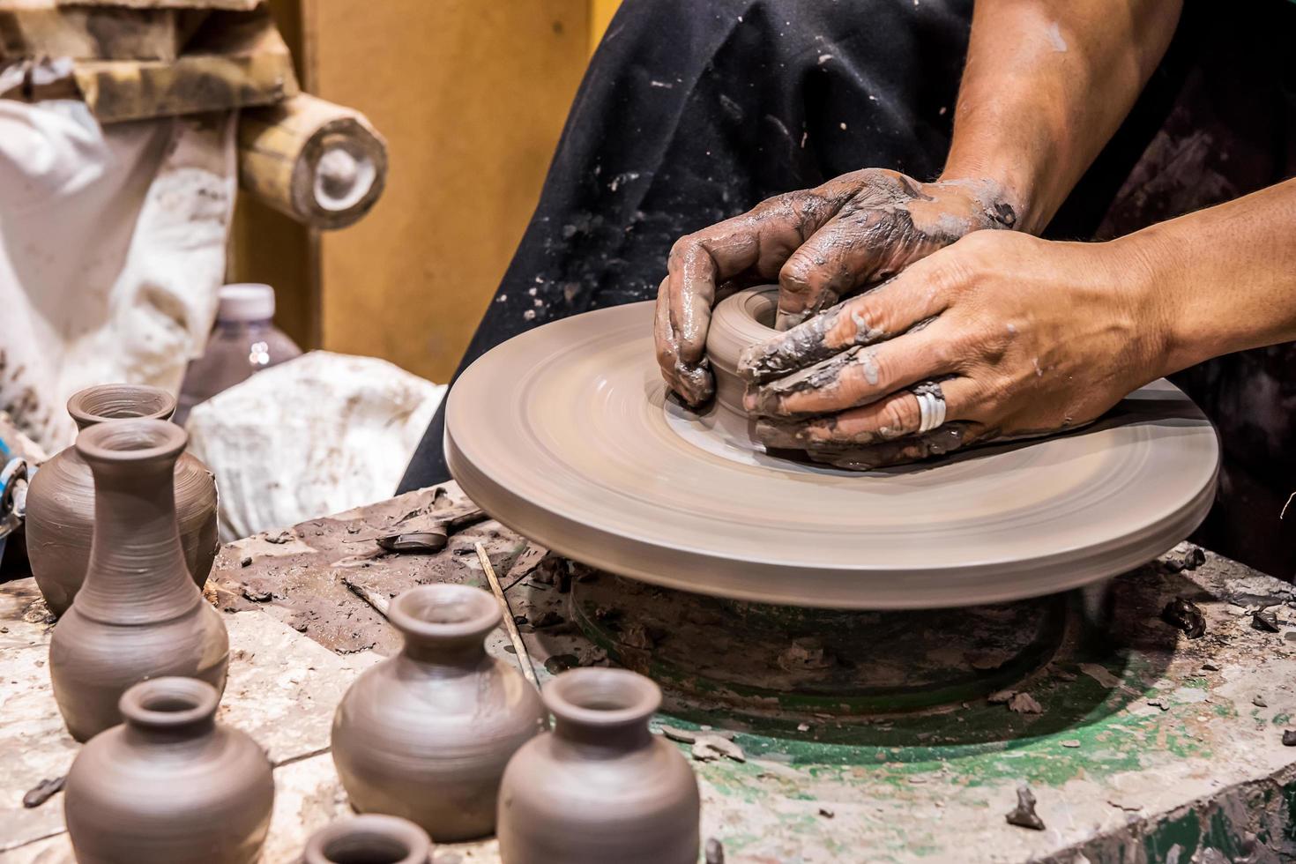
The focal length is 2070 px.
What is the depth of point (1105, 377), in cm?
111.4
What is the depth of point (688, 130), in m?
1.47
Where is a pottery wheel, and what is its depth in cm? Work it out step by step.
Location: (788, 516)
Edge pixels: (446, 443), (1193, 526)
Apparent size = √((1193 - 446)² + (526 - 443)²) = 752 px
Actual size ≈ 38.3 cm
Distance from the camera = focal length · actual size / apparent size = 2070 · 38.3 / 752 = 105.4 cm
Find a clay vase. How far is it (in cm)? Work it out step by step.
Location: (132, 583)
Edge pixels: (117, 723), (143, 420)
Apparent size = √((143 - 117)² + (723 - 420)²) = 304 px
Actual size ≈ 14.2 cm
Distance from the camera = focal length · actual size / apparent size = 2070 · 14.2 / 304 = 96.7 cm
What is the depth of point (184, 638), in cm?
97.1
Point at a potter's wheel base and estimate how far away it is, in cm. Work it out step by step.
Location: (815, 649)
Edge pixels: (582, 629), (1048, 657)
Apparent size = √((1048 - 582)² + (657 - 629)²) = 467 px
Actual size ≈ 24.6 cm
Distance from the camera = focal length · actual size / apparent size = 2070 · 24.6 / 467 = 109.0 cm
